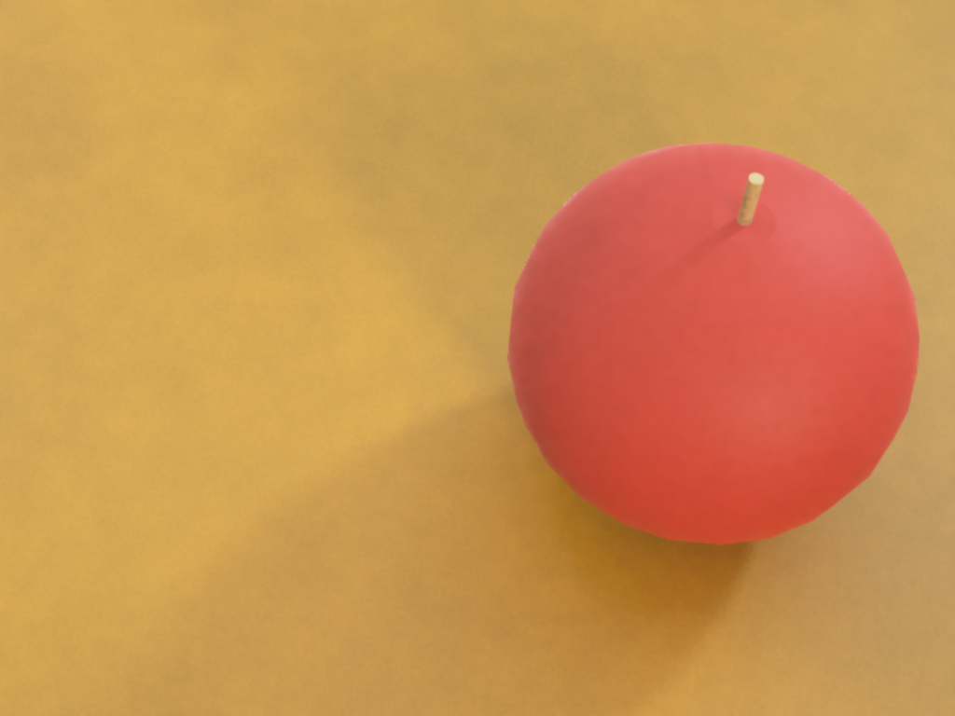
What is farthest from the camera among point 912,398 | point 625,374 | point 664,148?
point 912,398

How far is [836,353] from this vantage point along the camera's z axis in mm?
229

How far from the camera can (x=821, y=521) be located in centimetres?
28.2

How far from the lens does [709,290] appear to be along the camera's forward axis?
8.99 inches

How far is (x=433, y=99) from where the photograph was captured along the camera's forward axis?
349mm

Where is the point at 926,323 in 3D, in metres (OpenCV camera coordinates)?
(0.101, -0.008, 0.313)

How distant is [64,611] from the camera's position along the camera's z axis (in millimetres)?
264

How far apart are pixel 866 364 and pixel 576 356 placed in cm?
4.8

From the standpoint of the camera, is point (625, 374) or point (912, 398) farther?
point (912, 398)

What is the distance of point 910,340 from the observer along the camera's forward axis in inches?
9.60

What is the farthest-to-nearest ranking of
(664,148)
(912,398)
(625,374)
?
1. (912,398)
2. (664,148)
3. (625,374)

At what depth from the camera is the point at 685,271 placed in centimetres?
23.0

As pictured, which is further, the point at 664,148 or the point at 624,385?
the point at 664,148

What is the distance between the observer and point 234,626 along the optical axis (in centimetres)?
26.4

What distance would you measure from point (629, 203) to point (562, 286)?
0.061ft

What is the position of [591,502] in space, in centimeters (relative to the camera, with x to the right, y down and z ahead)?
(2.1, 2.7, 25.6)

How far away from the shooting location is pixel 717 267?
0.230 m

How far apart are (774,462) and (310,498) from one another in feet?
0.319

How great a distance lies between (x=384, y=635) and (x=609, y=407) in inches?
2.61

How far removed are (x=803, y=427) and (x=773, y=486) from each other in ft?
0.040

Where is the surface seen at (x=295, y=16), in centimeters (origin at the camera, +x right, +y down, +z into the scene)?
(-4.8, -9.0, 36.5)

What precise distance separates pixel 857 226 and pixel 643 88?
123mm
